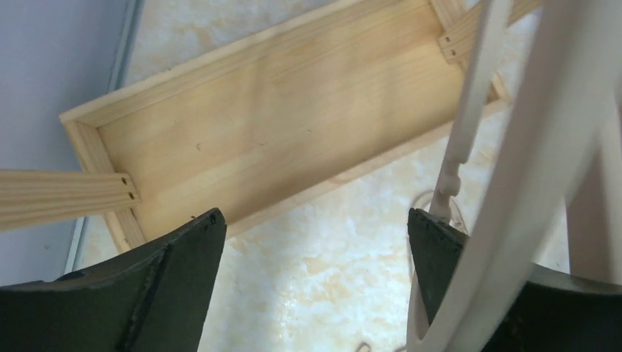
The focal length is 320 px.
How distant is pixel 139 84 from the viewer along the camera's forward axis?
414mm

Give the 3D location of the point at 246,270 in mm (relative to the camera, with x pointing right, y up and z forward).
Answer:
(-100, -136, 454)

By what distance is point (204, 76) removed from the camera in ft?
1.44

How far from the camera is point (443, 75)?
49.0 centimetres

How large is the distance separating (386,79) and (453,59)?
4.19 inches

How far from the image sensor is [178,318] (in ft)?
0.33

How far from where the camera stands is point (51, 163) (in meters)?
0.42

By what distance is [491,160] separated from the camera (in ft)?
1.62

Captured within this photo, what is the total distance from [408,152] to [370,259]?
16.7 cm

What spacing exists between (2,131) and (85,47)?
6.39 inches

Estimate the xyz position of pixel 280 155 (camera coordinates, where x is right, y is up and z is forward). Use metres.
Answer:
(-0.052, 0.030, 0.465)

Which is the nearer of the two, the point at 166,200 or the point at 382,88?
the point at 166,200

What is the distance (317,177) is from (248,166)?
0.336ft

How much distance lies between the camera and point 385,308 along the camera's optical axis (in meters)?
0.47

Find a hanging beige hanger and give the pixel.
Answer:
[543, 162]

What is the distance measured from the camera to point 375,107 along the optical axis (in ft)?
1.57
